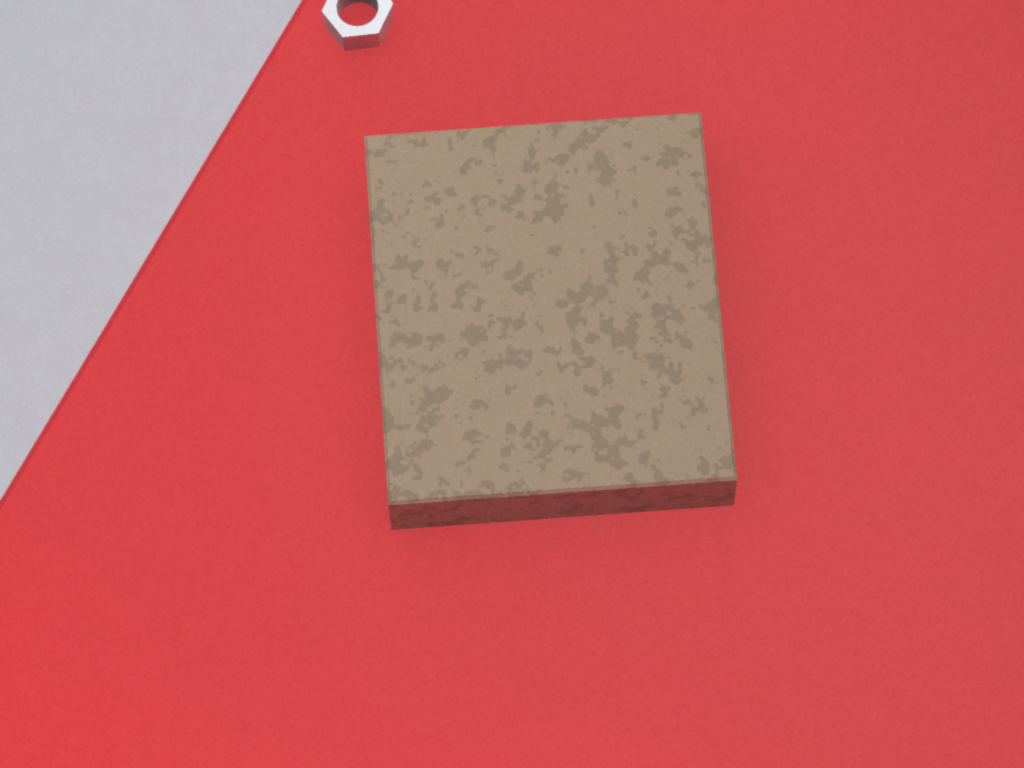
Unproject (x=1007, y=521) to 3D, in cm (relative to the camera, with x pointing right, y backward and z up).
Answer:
(12.3, -94.8, -3.4)

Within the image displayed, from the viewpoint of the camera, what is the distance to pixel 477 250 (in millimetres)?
953

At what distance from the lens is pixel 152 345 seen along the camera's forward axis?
3.172 ft

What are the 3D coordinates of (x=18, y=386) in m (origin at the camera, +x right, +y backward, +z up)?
(-0.251, -1.946, -0.001)

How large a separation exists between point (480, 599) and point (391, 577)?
2.3 cm

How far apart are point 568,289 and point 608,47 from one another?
8.0cm

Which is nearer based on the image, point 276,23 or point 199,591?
point 199,591

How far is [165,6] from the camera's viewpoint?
2.021m

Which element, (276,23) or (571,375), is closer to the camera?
(571,375)

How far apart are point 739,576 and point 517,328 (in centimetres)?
8.2

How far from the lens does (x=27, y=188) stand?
198.5cm

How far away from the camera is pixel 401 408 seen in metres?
0.938

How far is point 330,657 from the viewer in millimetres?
938

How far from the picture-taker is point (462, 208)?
3.139 ft

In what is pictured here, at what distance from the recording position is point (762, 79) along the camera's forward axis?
99.1cm

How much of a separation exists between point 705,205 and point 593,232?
29 mm

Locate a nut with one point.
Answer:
[358, 33]
